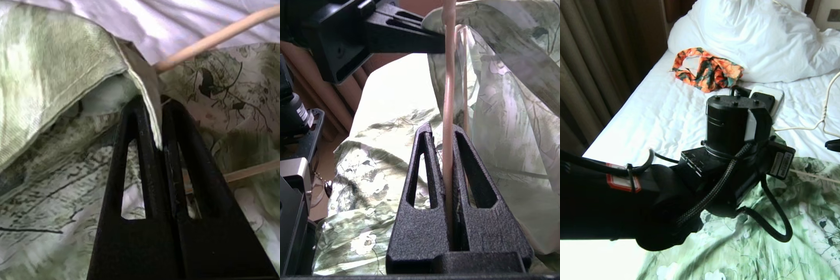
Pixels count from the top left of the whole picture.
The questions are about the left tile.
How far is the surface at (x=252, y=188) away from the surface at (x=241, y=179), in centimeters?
1.7 centimeters
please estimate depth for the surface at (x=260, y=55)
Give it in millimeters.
447 millimeters
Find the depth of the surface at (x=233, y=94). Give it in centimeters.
42.7 centimeters
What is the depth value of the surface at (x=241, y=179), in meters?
0.375 meters
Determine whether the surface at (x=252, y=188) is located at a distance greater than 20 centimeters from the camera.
yep
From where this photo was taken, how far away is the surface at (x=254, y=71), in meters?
0.438 meters
